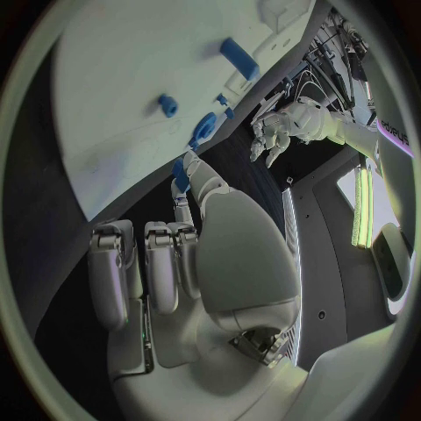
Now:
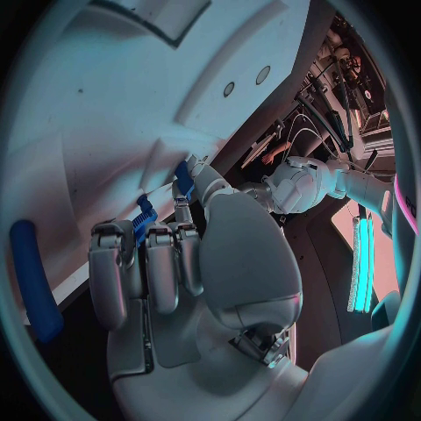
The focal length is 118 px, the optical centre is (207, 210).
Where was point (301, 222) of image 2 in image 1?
[307, 183]
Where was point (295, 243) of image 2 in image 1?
[301, 203]
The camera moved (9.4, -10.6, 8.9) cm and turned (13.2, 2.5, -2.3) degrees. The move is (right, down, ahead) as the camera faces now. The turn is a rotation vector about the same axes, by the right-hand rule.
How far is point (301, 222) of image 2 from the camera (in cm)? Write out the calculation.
Match in image 1: (307, 183)
Lens distortion: too large to triangulate
Estimated depth ≈ 228.9 cm
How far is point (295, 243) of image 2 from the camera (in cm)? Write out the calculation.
Match in image 1: (301, 203)
Lens distortion: too large to triangulate
Estimated depth ≈ 203.2 cm
